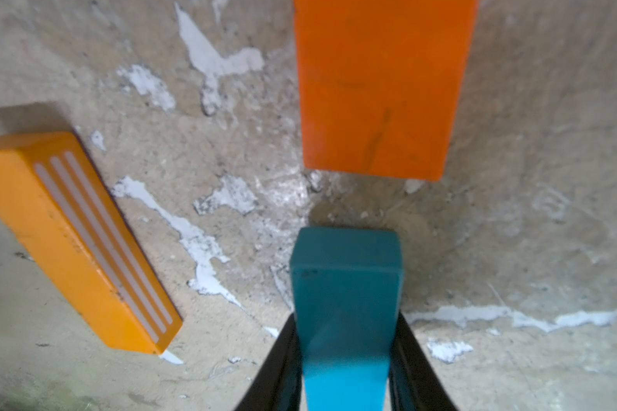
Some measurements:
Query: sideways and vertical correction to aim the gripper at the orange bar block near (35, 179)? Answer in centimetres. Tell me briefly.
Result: Move 8.5 cm left and 5.5 cm up.
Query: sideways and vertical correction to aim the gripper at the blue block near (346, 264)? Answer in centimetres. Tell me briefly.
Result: Move 0.0 cm right and 3.9 cm up.
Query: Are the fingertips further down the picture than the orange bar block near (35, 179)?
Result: Yes.
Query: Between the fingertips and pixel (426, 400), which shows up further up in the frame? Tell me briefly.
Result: The fingertips are further up in the frame.
